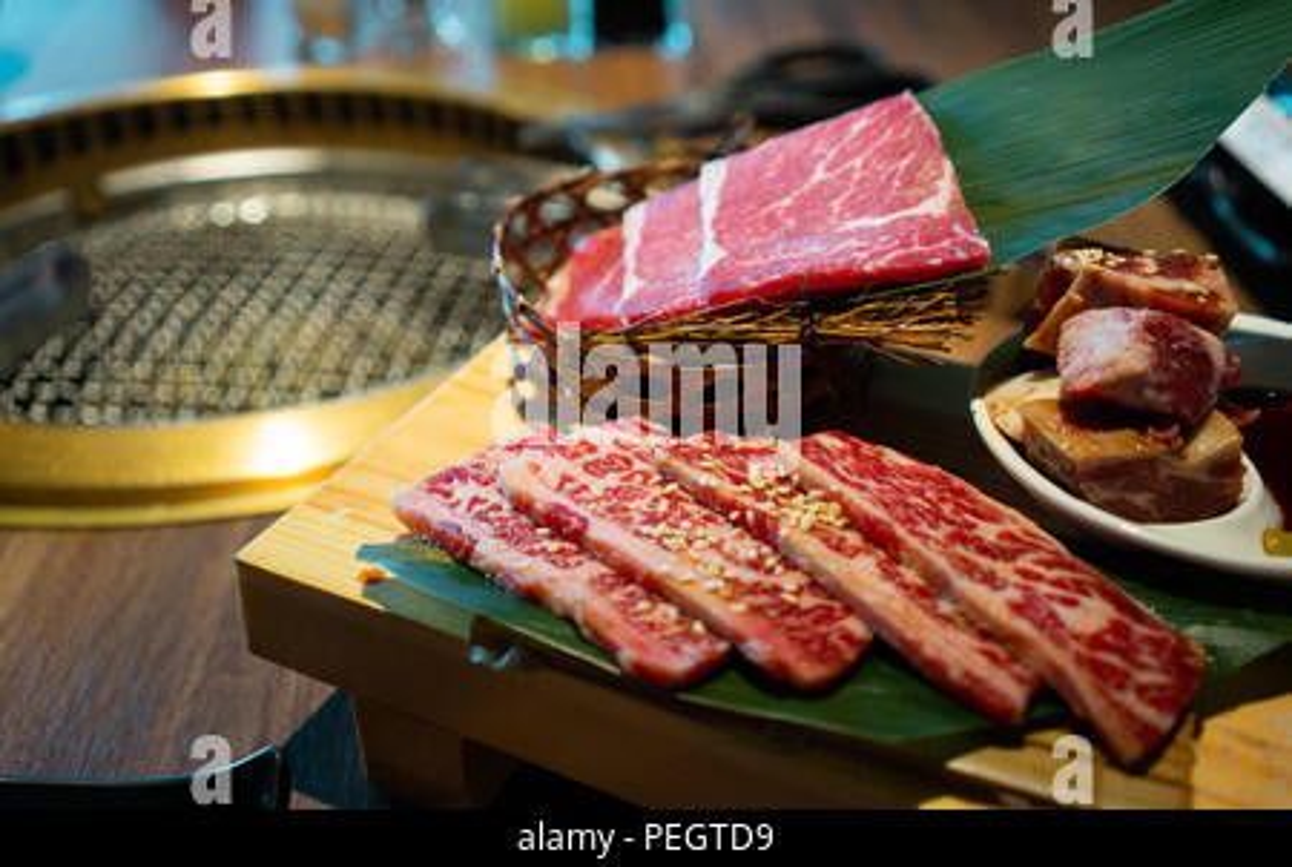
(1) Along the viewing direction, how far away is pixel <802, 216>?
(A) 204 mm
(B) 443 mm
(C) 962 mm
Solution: B
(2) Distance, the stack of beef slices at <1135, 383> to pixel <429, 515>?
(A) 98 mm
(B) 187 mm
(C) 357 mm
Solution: B
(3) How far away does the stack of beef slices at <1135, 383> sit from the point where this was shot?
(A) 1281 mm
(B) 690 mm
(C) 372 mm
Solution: C
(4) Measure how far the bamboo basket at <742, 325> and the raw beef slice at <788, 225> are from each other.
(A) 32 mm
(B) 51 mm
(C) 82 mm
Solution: B
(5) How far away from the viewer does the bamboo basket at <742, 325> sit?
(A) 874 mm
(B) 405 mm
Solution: B
